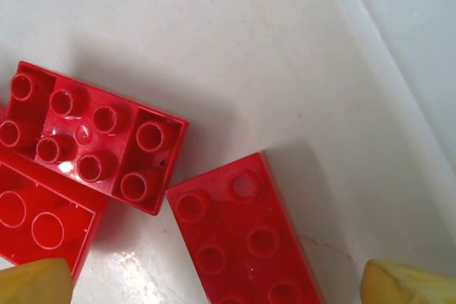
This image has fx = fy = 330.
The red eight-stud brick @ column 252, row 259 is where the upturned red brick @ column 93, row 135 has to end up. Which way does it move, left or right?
right
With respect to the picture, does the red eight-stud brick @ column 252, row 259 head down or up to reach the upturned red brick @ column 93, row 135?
up
